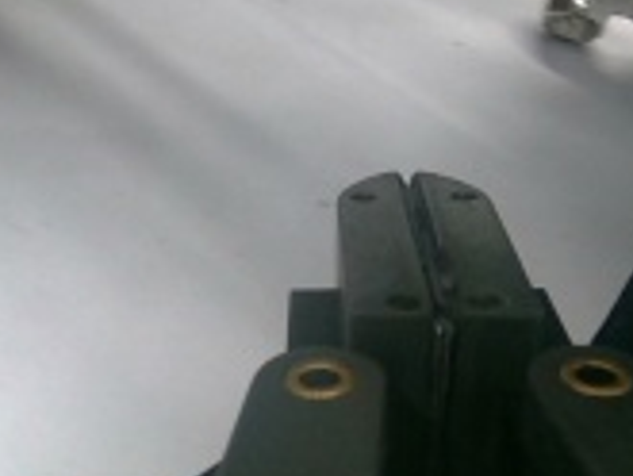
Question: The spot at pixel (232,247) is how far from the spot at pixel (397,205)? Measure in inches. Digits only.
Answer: 1.9

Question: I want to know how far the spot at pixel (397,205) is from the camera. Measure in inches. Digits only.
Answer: 3.6

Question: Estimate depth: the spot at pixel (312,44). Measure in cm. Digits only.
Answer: 15.8

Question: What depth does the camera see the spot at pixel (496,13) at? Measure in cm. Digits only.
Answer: 16.4

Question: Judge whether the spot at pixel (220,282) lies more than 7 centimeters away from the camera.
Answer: Yes

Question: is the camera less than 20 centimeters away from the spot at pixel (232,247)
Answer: Yes

